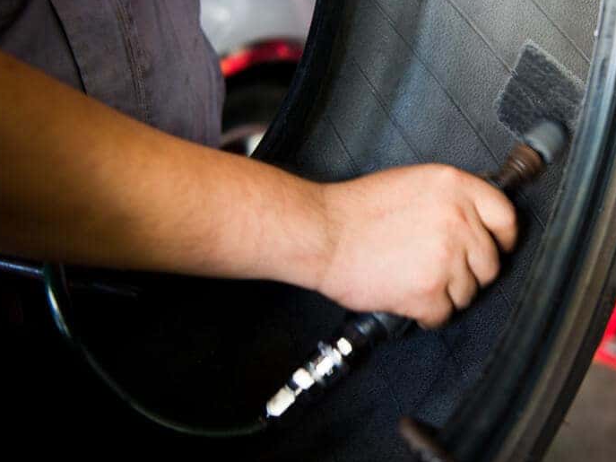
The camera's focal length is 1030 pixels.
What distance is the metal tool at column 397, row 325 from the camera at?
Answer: Approximately 56.3 cm
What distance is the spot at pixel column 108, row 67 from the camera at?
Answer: Approximately 62.2 cm
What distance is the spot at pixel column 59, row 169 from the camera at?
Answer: Approximately 46.1 cm
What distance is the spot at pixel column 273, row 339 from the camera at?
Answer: Approximately 67.9 cm
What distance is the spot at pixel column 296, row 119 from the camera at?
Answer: Approximately 72.5 cm
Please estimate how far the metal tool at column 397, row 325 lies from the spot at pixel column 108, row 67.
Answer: Approximately 23.5 cm
